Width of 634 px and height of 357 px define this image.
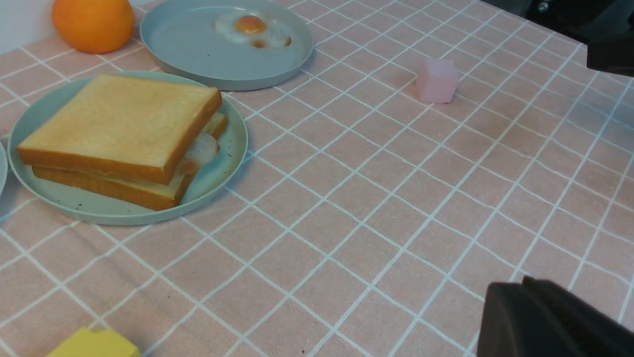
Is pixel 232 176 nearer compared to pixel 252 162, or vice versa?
pixel 232 176

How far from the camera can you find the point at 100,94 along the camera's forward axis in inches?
17.81

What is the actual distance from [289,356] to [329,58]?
0.376m

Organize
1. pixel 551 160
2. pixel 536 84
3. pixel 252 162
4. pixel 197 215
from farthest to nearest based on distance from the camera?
1. pixel 536 84
2. pixel 551 160
3. pixel 252 162
4. pixel 197 215

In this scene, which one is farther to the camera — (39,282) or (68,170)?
(68,170)

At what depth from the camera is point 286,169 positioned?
0.477 meters

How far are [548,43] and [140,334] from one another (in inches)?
25.12

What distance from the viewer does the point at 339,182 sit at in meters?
0.474

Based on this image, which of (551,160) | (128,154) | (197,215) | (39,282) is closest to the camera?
(39,282)

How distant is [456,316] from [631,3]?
2.351 feet

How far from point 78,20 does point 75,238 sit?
0.833 feet

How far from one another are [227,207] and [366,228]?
0.115m

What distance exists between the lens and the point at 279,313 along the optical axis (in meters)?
0.369

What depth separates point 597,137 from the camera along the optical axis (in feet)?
1.907

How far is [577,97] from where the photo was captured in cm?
63.5

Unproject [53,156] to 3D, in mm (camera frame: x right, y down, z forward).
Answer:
(-195, -16, 397)

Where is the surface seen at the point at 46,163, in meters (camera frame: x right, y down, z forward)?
(-0.203, -0.011, 0.403)

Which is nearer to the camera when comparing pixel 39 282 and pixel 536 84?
pixel 39 282

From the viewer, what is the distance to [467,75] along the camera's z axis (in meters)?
0.640

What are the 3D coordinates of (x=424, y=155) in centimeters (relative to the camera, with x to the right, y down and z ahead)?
(10.4, -2.2, 51.8)

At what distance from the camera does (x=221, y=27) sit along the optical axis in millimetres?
629

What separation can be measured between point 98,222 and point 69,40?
0.820 feet

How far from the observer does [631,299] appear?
1.390 feet
